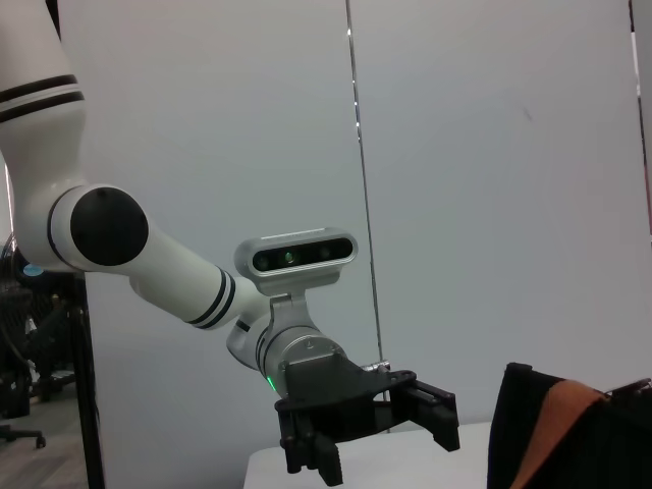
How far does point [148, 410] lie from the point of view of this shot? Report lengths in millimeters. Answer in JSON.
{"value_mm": 843}
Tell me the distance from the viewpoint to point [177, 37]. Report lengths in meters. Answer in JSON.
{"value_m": 0.838}
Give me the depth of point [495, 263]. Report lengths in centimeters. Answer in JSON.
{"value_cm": 87.8}
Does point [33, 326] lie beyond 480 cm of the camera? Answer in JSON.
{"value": false}
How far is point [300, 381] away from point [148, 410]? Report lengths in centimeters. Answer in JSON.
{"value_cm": 46.4}
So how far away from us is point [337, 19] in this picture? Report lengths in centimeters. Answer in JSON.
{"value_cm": 85.2}
